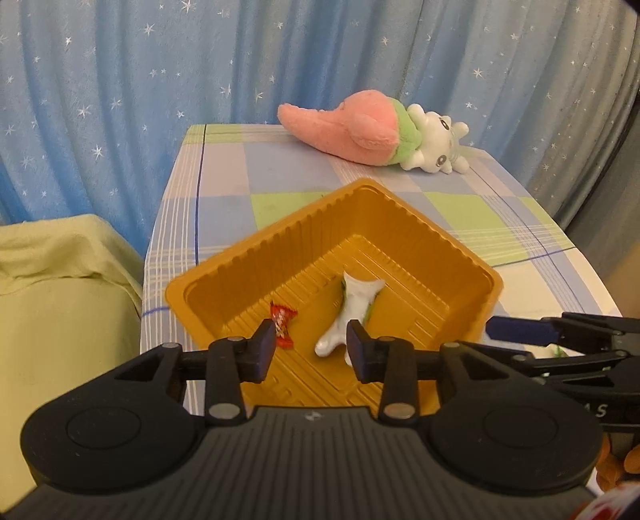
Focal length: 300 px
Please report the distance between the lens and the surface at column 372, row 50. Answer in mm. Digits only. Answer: 526
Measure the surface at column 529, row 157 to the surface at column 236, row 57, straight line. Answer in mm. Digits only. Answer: 1005
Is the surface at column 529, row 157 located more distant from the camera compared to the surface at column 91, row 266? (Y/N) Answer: Y
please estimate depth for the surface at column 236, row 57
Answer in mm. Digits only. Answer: 510
